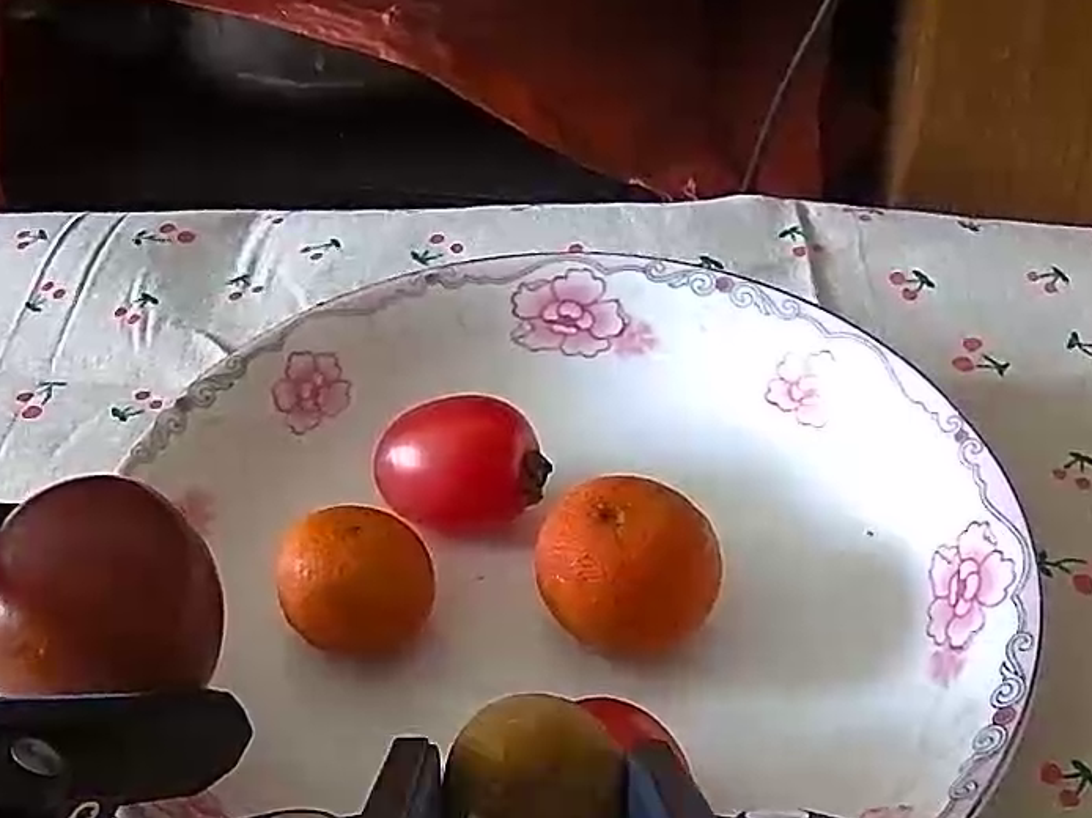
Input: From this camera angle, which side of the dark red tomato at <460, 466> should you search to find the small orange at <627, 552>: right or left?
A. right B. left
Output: A.
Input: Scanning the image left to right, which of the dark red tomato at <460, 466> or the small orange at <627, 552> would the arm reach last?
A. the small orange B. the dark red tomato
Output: A.
